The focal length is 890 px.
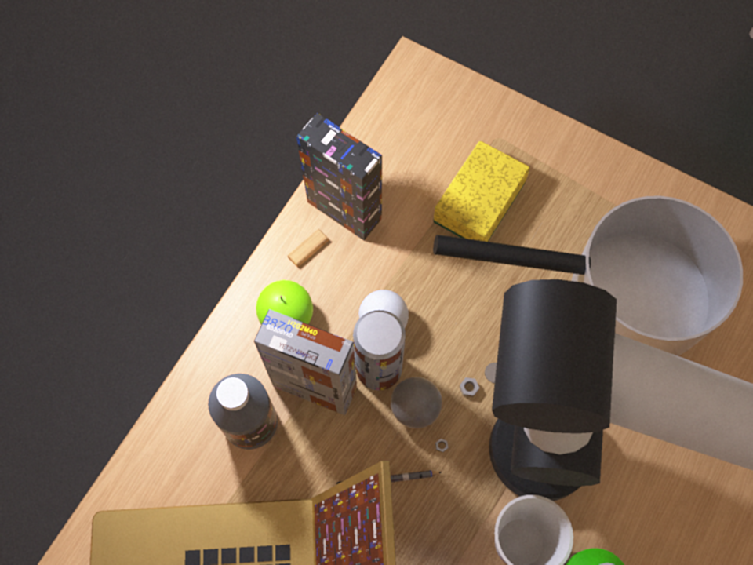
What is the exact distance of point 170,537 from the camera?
94.7 centimetres

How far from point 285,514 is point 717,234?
0.568m

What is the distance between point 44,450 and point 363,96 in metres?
0.979

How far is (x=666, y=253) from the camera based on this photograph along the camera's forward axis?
1.073 m

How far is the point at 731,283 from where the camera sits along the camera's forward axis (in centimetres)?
98.7

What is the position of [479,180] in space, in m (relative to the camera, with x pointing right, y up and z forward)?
(0.124, 0.123, 1.068)

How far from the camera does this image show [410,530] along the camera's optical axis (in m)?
0.961

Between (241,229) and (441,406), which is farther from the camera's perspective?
(241,229)

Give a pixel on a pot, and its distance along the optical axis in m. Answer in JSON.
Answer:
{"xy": [642, 267], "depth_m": 1.066}

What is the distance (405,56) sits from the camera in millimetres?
1181

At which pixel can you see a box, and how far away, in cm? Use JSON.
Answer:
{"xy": [307, 361], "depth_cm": 84.7}

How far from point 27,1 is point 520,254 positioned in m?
1.581

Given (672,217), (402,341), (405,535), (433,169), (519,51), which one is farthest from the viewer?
(519,51)

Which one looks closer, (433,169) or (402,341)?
(402,341)

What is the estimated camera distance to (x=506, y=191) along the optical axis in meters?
1.063

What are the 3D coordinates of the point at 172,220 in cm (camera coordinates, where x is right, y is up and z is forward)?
(-42.3, 12.8, 185.4)

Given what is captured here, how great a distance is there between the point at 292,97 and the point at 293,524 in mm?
1213

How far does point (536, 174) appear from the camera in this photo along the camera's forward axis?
3.661 ft

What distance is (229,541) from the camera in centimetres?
94.5
